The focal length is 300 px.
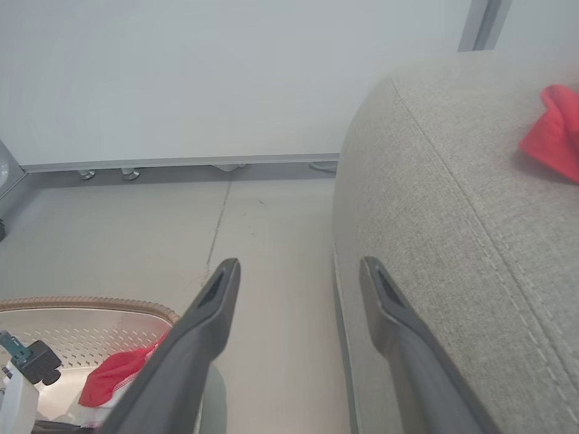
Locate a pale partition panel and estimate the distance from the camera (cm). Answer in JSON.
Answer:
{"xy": [181, 78], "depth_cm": 57.5}

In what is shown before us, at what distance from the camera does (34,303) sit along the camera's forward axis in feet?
1.083

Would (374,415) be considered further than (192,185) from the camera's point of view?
No

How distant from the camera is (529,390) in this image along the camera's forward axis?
0.311 ft

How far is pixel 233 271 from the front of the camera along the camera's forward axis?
9.8cm

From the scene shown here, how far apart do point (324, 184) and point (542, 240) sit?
627 millimetres

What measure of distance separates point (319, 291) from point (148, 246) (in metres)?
0.355

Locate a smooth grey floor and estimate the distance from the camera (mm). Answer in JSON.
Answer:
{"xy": [91, 240], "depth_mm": 615}

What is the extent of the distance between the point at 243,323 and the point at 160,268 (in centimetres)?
20.2

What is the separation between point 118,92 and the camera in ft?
1.927

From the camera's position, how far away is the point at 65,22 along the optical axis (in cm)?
50.8

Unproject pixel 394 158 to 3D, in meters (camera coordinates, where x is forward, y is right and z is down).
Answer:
(0.225, 0.079, -0.044)

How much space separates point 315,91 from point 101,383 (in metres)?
0.580

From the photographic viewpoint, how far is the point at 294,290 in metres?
0.508

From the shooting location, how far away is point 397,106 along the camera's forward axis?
0.852 ft

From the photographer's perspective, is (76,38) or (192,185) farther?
(192,185)

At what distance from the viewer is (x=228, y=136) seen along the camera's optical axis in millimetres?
655

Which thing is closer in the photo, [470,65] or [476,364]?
[476,364]

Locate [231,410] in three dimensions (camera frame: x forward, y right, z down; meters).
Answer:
(0.372, -0.077, 0.256)
